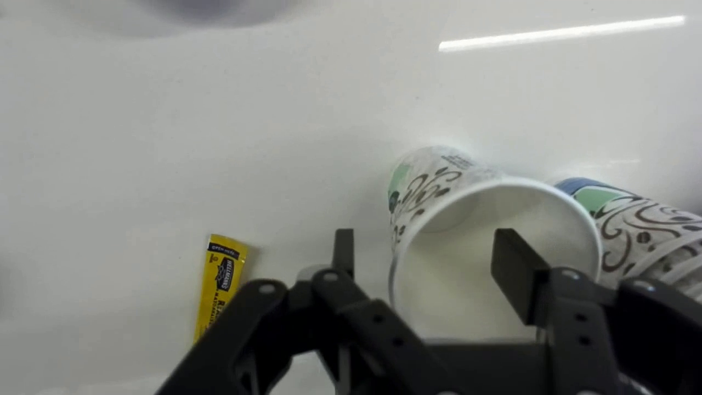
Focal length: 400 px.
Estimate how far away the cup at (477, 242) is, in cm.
16.0
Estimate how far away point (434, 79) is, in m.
0.240
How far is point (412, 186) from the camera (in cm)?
19.7
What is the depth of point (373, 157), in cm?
25.7
